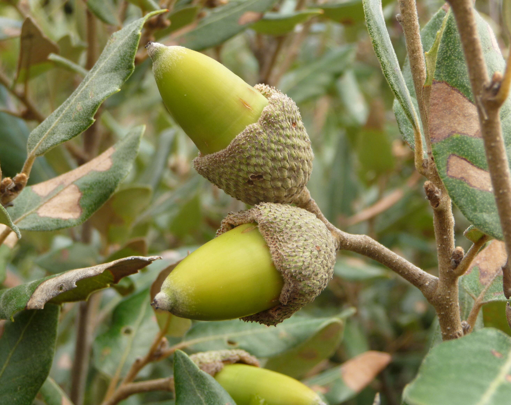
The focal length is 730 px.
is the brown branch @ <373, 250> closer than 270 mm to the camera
Yes
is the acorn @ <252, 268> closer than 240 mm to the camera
Yes
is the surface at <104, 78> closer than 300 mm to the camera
Yes
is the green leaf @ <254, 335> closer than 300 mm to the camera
Yes
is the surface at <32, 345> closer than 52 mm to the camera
No
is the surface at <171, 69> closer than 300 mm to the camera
Yes
